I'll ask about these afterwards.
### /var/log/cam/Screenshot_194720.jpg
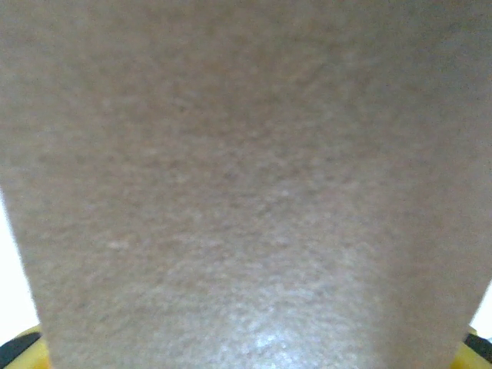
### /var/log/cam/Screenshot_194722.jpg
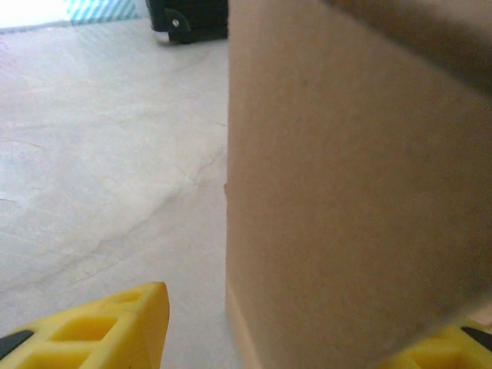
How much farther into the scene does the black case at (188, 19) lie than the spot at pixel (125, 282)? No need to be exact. The gap is 16 cm.
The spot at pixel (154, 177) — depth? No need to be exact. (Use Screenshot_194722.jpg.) Estimated at 22 cm.
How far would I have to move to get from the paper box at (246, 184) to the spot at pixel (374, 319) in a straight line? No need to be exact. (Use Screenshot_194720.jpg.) That's roughly 3 cm.
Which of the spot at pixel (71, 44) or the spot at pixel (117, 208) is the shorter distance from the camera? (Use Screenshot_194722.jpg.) Should be the spot at pixel (117, 208).
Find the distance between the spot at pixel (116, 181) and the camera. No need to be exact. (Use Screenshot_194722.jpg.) It's about 21 cm away.
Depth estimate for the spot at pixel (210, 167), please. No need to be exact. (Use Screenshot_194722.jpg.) About 22 cm from the camera.
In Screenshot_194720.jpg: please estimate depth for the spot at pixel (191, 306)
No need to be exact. About 5 cm.
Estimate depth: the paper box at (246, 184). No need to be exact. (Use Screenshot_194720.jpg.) Depth: 4 cm.
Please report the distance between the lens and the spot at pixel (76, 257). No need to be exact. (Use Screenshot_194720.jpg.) It's 4 cm away.
